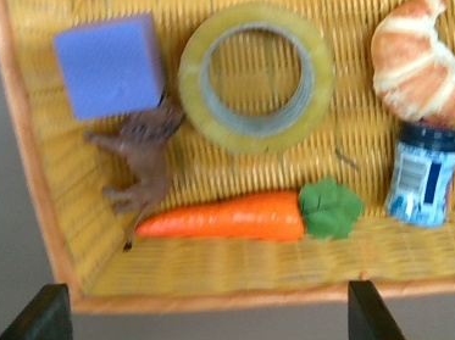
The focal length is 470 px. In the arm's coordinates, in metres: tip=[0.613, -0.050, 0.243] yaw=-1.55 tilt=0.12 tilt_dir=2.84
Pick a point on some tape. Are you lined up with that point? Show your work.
Tape: at (240, 133)
Going straight down, the gripper lands at: (234, 139)
Offset right in the picture ≈ 0.005 m
Offset up in the picture ≈ 0.005 m
Picture right, in the arm's axes = (cos(yaw), sin(yaw)) = (cos(-1.55), sin(-1.55)) = (0.021, -1.000)
Picture up, in the arm's axes = (-sin(yaw), cos(yaw)) = (1.000, 0.021)
Move = offset right · picture right + offset up · picture up = 0.005 · (0.021, -1.000) + 0.005 · (1.000, 0.021) = (0.005, -0.005) m
Target = tip + move = (0.613, -0.050) + (0.005, -0.005) = (0.618, -0.055) m
Distance to move = √(0.005² + (-0.005)²) = 0.007 m
Lined up (within 0.02 m)? 0.007 < 0.02, so yes
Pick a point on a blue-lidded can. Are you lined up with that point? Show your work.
Blue-lidded can: at (427, 149)
Going straight down, the gripper lands at: (234, 139)
Offset right in the picture ≈ 0.145 m
Offset up in the picture ≈ -0.010 m
Picture right, in the arm's axes = (cos(yaw), sin(yaw)) = (cos(-1.55), sin(-1.55)) = (0.021, -1.000)
Picture up, in the arm's axes = (-sin(yaw), cos(yaw)) = (1.000, 0.021)
Move = offset right · picture right + offset up · picture up = 0.145 · (0.021, -1.000) + (-0.010) · (1.000, 0.021) = (-0.007, -0.145) m
Target = tip + move = (0.613, -0.050) + (-0.007, -0.145) = (0.606, -0.195) m
Distance to move = √((-0.007)² + (-0.145)²) = 0.145 m
Lined up (within 0.02 m)? 0.145 ≥ 0.02, so no
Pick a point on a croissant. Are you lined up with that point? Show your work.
Croissant: at (422, 82)
Going straight down, the gripper lands at: (234, 139)
Offset right in the picture ≈ 0.136 m
Offset up in the picture ≈ 0.041 m
Picture right, in the arm's axes = (cos(yaw), sin(yaw)) = (cos(-1.55), sin(-1.55)) = (0.021, -1.000)
Picture up, in the arm's axes = (-sin(yaw), cos(yaw)) = (1.000, 0.021)
Move = offset right · picture right + offset up · picture up = 0.136 · (0.021, -1.000) + 0.041 · (1.000, 0.021) = (0.044, -0.135) m
Target = tip + move = (0.613, -0.050) + (0.044, -0.135) = (0.657, -0.185) m
Distance to move = √(0.044² + (-0.135)²) = 0.142 m
Lined up (within 0.02 m)? 0.142 ≥ 0.02, so no
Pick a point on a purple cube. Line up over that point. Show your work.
Purple cube: at (110, 57)
Going straight down, the gripper lands at: (234, 139)
Offset right in the picture ≈ -0.082 m
Offset up in the picture ≈ 0.064 m
Picture right, in the arm's axes = (cos(yaw), sin(yaw)) = (cos(-1.55), sin(-1.55)) = (0.021, -1.000)
Picture up, in the arm's axes = (-sin(yaw), cos(yaw)) = (1.000, 0.021)
Move = offset right · picture right + offset up · picture up = -0.082 · (0.021, -1.000) + 0.064 · (1.000, 0.021) = (0.062, 0.083) m
Target = tip + move = (0.613, -0.050) + (0.062, 0.083) = (0.675, 0.033) m
Distance to move = √(0.062² + 0.083²) = 0.104 m
Lined up to begin with (within 0.02 m)? 0.104 ≥ 0.02, so no
